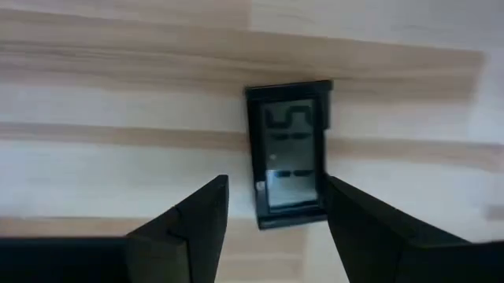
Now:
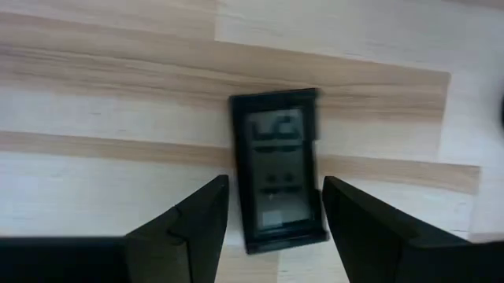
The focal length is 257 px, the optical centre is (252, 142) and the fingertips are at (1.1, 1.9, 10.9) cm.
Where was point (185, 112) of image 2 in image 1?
[203, 101]
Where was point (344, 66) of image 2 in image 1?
[372, 50]
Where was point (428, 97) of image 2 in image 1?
[458, 78]
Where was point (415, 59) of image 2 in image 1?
[447, 40]
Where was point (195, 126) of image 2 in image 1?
[212, 113]
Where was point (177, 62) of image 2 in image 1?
[203, 53]
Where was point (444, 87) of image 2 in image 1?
[476, 69]
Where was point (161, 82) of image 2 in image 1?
[181, 73]
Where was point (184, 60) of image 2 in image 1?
[210, 51]
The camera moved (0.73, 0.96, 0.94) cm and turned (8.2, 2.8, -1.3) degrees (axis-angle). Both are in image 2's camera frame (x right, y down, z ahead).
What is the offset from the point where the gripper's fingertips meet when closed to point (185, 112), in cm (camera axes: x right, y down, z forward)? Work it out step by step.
Match in image 1: (203, 101)
Lens distortion: small
With the camera's turn undone = (203, 101) rotated by (-8.2, -2.8, 1.3) degrees = (191, 137)
Shift in y = 137 - 112 = 25 px
Pixels from centre = 137 - 142 = -5 px
Depth = (focal length * move down - pixels from centre * move ahead) / shift = (257 * 0.96 - (-5) * 0.94) / 25 = (246.72 - (-4.7)) / 25 = 251.42 / 25 = 10.1 cm
Right of the camera = (x - centre x) * depth / focal length = (185 - 252) * 10.1 / 257 = -2.6 cm
Down from the camera = (y - centre y) * depth / focal length = (112 - 142) * 10.1 / 257 = -1.2 cm
From the fingertips = (right, down, depth) - fingertips = (-2.6, -1.2, 10.1) - (1.1, 1.9, 10.9) = (-3.7, -3.1, -0.8) cm
Between the fingers? no
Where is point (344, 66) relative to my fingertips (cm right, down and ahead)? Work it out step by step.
Match in image 1: (372, 50)
Lens distortion: small
With the camera's turn undone = (372, 50) rotated by (-8.2, -2.8, 1.3) degrees = (354, 94)
Shift in y = 94 - 66 = 28 px
Pixels from centre = 94 - 142 = -48 px
Depth = (focal length * move down - pixels from centre * move ahead) / shift = (257 * 0.96 - (-48) * 0.94) / 28 = (246.72 - (-45.12)) / 28 = 291.84 / 28 = 10.4 cm
Right of the camera = (x - centre x) * depth / focal length = (344 - 252) * 10.4 / 257 = 3.7 cm
Down from the camera = (y - centre y) * depth / focal length = (66 - 142) * 10.4 / 257 = -3.1 cm
From the fingertips = (right, down, depth) - fingertips = (3.7, -3.1, 10.4) - (1.1, 1.9, 10.9) = (2.6, -5.0, -0.5) cm
Between the fingers? no
